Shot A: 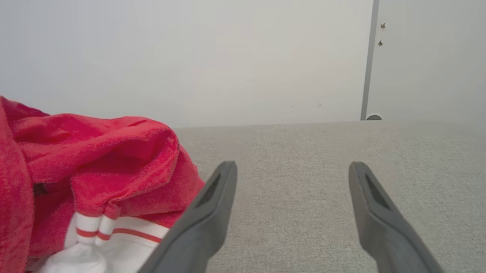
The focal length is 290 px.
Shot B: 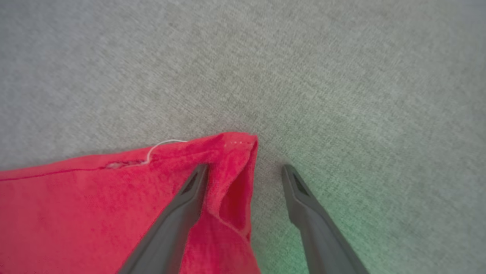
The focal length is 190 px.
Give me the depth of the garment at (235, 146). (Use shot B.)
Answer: 89 mm
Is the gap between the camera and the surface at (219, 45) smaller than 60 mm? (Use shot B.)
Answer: no
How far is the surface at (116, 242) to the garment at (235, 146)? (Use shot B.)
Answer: 75 mm
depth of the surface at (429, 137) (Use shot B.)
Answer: 92 mm
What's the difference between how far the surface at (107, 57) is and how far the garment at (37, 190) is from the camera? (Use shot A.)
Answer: 405 mm
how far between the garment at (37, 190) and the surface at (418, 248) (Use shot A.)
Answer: 225 mm
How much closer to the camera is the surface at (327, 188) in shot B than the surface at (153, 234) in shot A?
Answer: 137 mm
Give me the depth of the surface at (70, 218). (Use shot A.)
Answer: 211 mm
